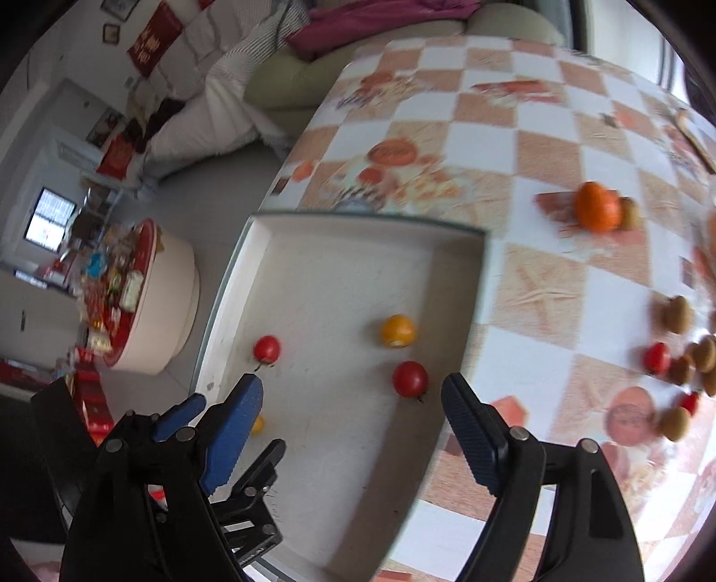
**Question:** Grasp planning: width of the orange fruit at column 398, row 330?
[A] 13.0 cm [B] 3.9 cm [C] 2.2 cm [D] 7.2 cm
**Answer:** [C]

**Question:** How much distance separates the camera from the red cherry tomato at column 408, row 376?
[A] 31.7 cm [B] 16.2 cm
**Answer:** [B]

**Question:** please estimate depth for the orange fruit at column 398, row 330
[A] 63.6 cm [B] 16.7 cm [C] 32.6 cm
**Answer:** [B]

